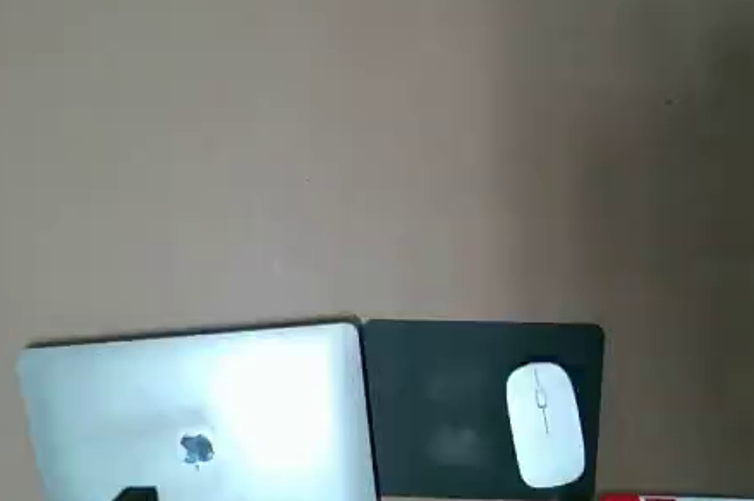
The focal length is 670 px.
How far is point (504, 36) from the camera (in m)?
0.537
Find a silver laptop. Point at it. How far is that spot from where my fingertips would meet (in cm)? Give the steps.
Where the fingertips would meet: at (361, 498), depth ≈ 15.6 cm
Silver laptop: at (243, 422), depth ≈ 59.0 cm
Ahead = object depth - fingertip depth = 59.0 - 15.6 = 43.4 cm
Right of the fingertips ≈ -12.7 cm
Down from the fingertips ≈ 7.4 cm
Straight-line distance = √(ahead² + right² + down²) = √(43.4² + (-12.7)² + 7.4²) = 45.8 cm
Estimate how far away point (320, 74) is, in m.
0.547
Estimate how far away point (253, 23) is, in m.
0.542
